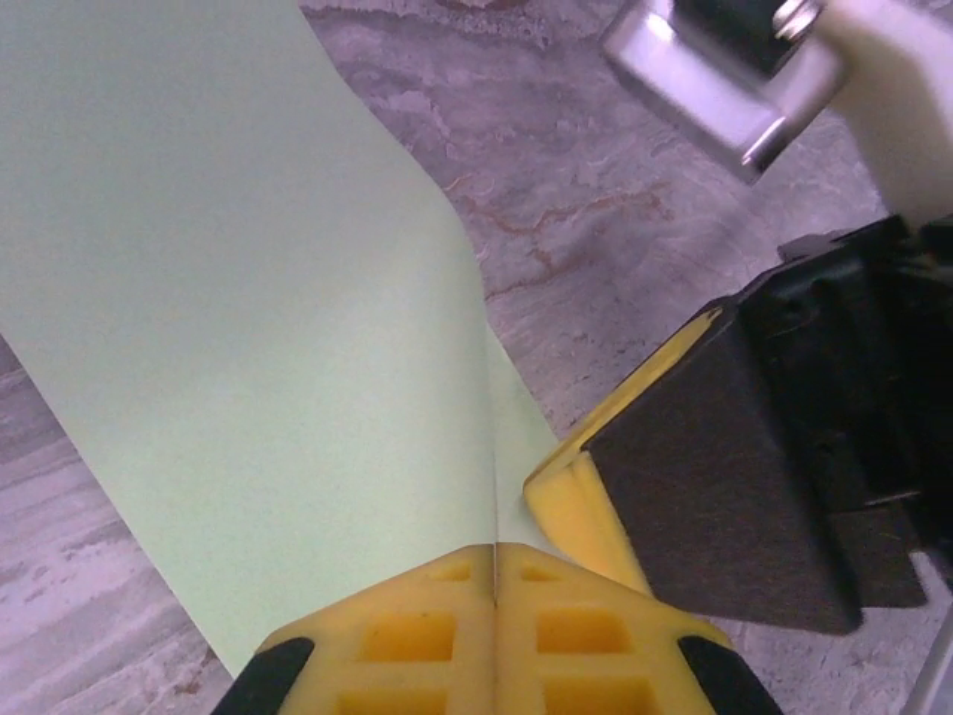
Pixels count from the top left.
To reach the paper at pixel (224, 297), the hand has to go left.
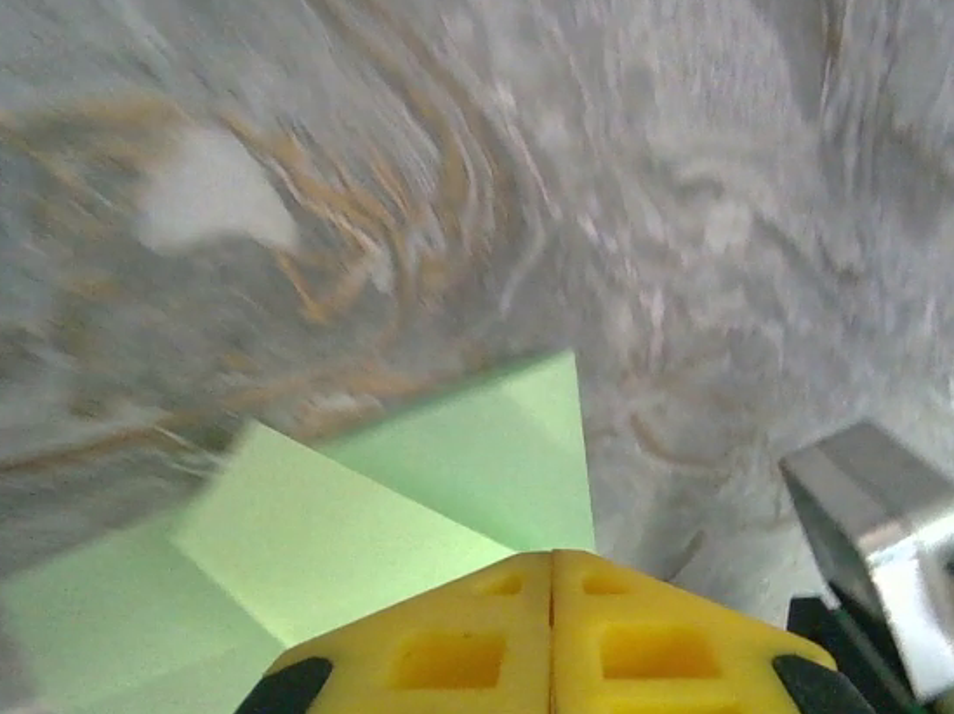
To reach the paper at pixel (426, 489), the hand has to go left.
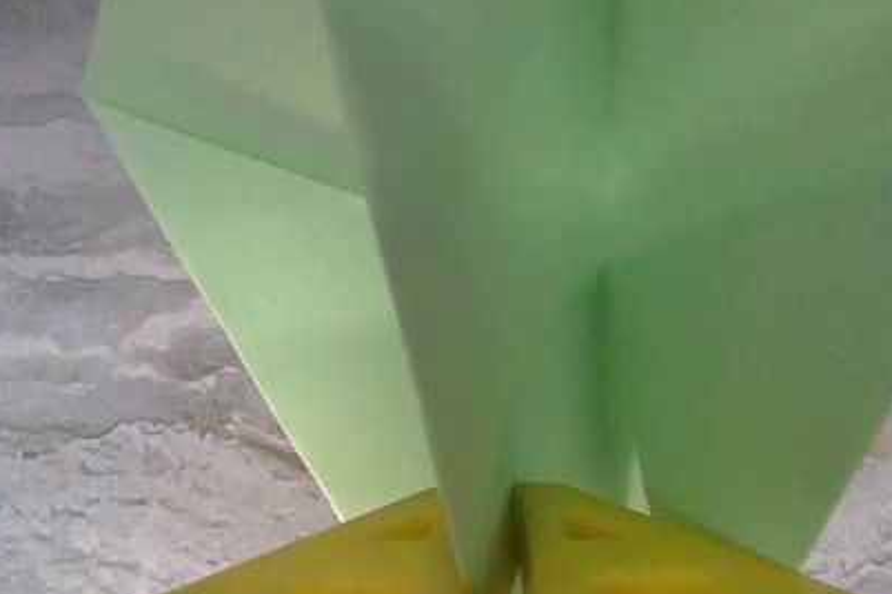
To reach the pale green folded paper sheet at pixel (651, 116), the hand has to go right.
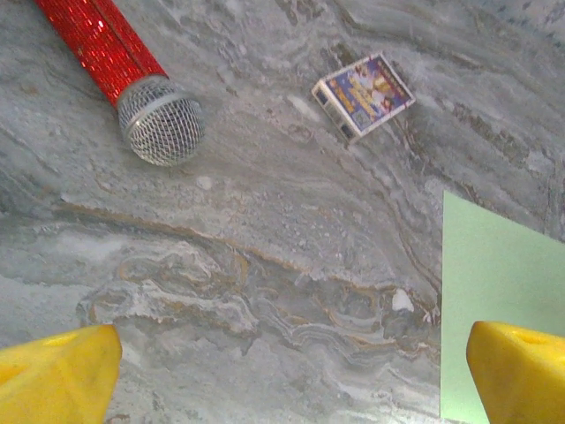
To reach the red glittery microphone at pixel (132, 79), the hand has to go left.
